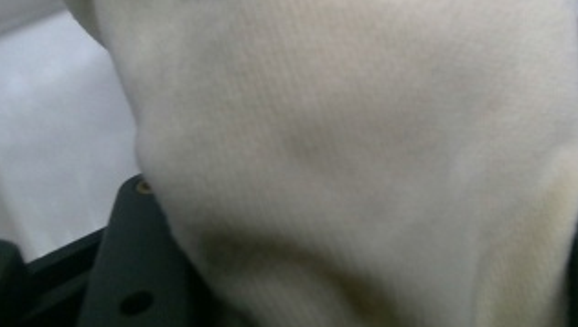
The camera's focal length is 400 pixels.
Query: Quick one: depth of the point at <44, 307>? (Unit: inches)
Result: 3
Query: Quick one: depth of the cloth located at <346, 121>? (Unit: inches)
Result: 2
Query: Quick one: depth of the point at <11, 201>? (Unit: inches)
Result: 6
Query: Quick one: depth of the point at <86, 181>? (Unit: inches)
Result: 7
Query: Quick one: depth of the point at <326, 198>? (Unit: inches)
Result: 2
